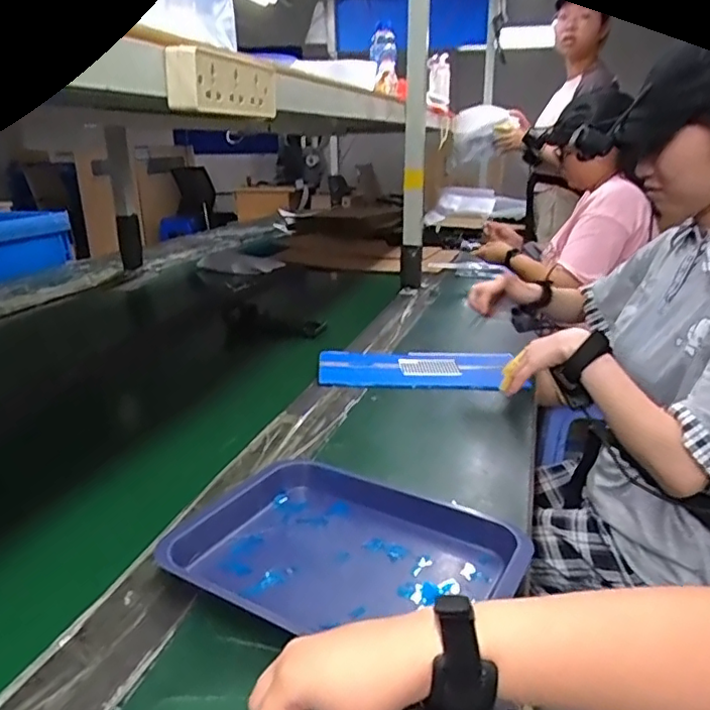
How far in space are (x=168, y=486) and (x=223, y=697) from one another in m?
0.488

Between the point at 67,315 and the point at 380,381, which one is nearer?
the point at 380,381

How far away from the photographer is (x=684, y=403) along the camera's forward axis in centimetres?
72.9

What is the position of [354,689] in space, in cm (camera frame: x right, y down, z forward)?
(0.0, 18.7, 33.9)

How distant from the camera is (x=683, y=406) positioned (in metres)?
0.728

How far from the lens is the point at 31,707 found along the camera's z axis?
409mm

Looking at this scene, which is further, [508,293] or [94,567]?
[508,293]

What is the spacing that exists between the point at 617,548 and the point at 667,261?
0.431 m

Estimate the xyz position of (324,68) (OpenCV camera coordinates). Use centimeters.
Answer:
(-6.3, -58.6, 123.7)

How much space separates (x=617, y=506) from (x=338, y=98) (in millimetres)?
877

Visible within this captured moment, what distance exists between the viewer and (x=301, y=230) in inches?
100.93

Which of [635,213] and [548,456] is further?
[548,456]

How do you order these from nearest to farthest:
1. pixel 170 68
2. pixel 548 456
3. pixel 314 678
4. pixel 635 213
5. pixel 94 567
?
pixel 314 678
pixel 170 68
pixel 94 567
pixel 635 213
pixel 548 456

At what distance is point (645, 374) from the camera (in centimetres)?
86.7

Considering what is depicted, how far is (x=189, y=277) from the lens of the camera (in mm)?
1939

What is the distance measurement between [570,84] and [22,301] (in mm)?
1808

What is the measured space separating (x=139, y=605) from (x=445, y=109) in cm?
198.4

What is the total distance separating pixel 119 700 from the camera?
416 mm

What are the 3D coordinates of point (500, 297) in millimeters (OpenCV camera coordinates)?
(251, -100, 1045)

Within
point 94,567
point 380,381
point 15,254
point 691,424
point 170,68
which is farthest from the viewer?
point 15,254

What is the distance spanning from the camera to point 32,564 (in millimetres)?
831

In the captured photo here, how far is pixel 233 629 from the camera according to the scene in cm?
47.8

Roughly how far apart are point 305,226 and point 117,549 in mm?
1881
